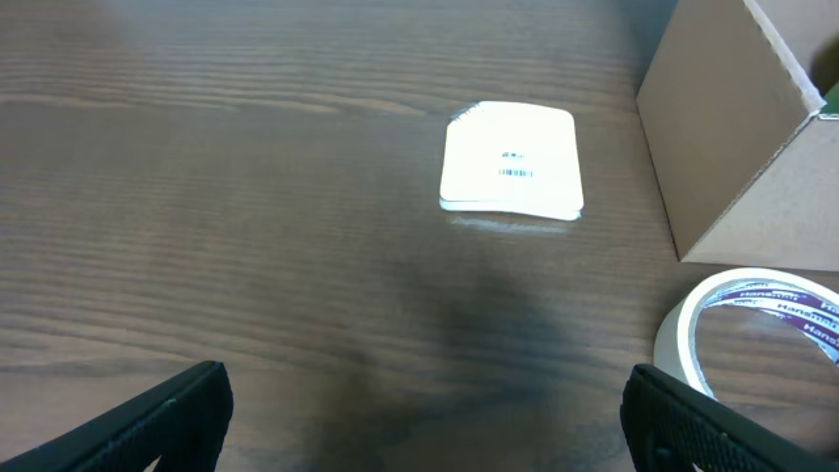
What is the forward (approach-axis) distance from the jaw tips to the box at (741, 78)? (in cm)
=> 11.8 centimeters
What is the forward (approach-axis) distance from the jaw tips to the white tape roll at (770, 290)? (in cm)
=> 9.1 centimeters
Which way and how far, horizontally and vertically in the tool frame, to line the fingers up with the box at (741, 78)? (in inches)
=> right 5.3 inches and up 2.1 inches
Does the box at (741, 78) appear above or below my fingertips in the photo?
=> above
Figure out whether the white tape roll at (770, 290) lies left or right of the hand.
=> right
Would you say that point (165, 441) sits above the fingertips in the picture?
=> no
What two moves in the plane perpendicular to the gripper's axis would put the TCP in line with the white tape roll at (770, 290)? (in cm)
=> right 15.9 centimeters and down 3.4 centimeters
